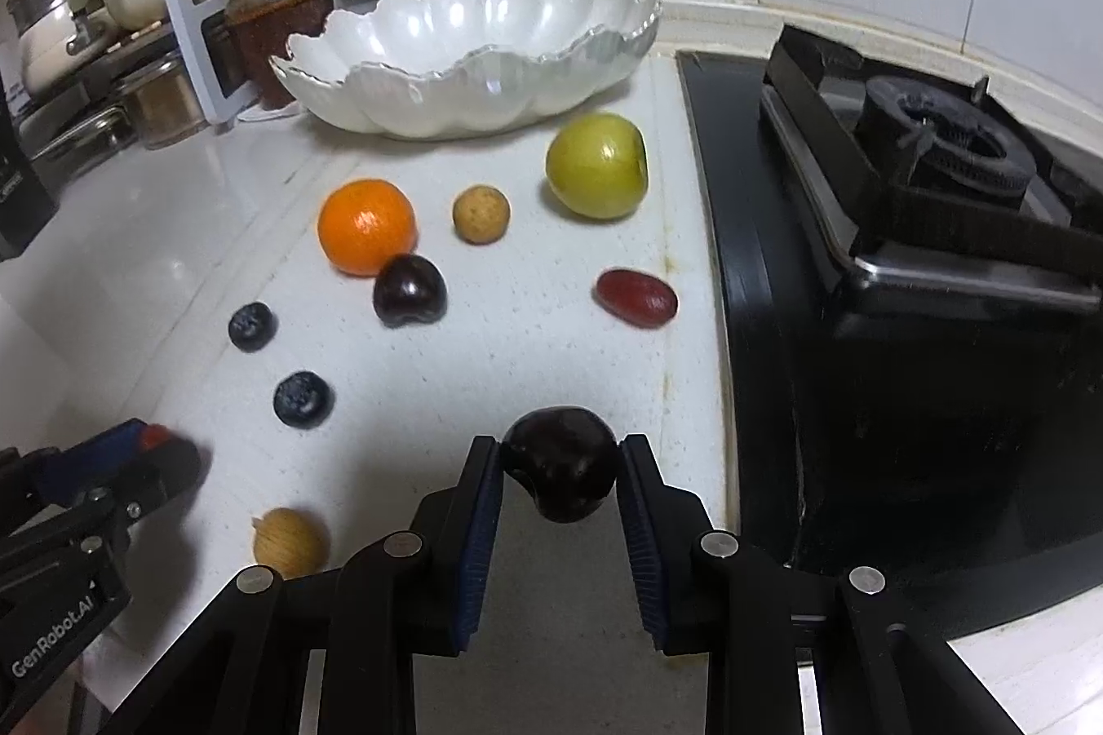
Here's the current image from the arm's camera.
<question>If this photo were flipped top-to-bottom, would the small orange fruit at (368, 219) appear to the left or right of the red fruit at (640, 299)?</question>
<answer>Left.</answer>
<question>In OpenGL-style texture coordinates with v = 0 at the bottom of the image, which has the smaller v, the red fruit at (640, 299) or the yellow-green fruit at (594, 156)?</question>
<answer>The red fruit.</answer>
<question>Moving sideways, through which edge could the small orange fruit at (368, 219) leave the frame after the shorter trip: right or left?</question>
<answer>Left.</answer>
